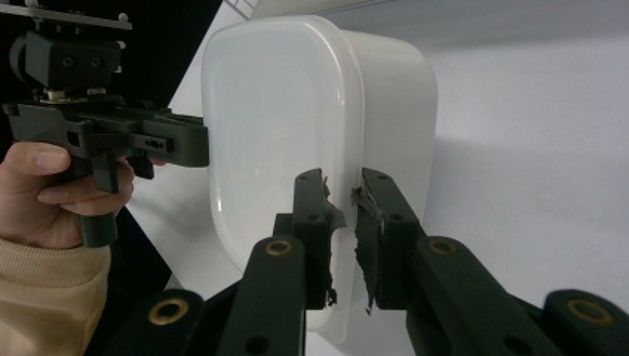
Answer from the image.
Input: How far is the spot at x=58, y=301 from where the picture was taken?
Output: 271 mm
Input: Check if the spot at x=95, y=291 is closer to camera than the spot at x=435, y=281.
Output: No
Input: depth of the spot at x=374, y=192
Output: 89 mm
